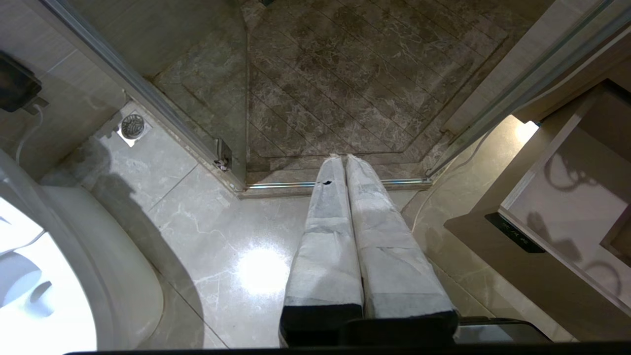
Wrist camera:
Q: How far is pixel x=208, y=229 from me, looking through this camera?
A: about 100.1 cm
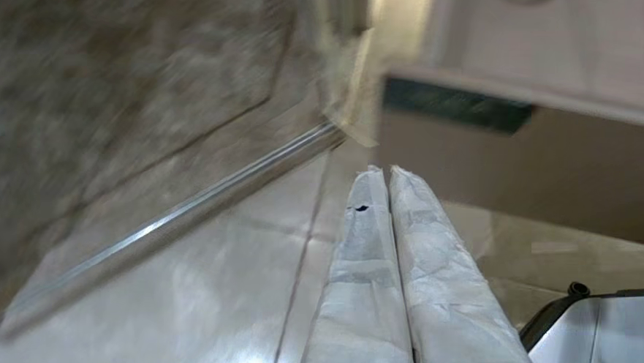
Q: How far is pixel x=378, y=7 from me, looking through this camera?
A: about 83.7 cm
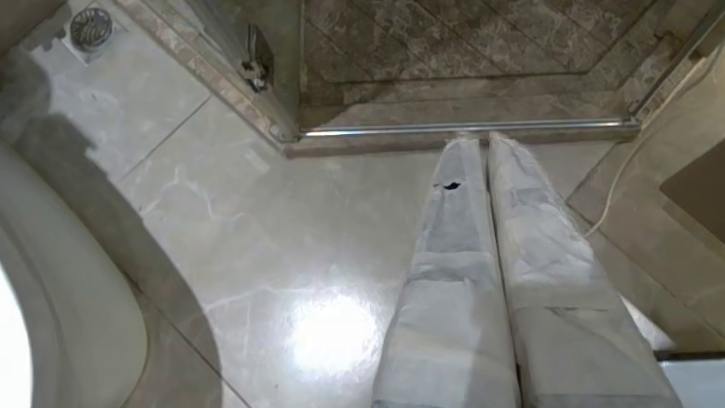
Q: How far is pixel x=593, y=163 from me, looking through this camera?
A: about 100.1 cm
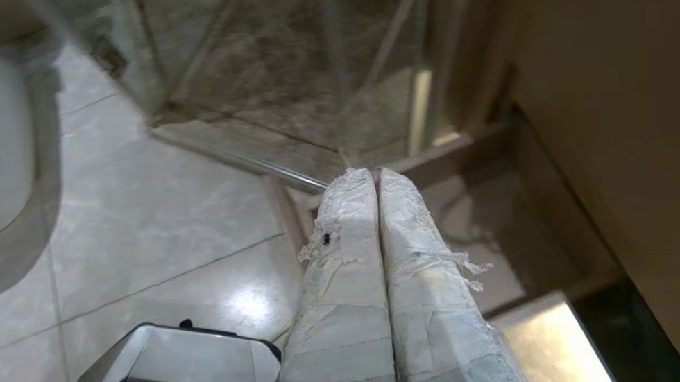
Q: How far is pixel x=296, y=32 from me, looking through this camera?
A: about 128.1 cm
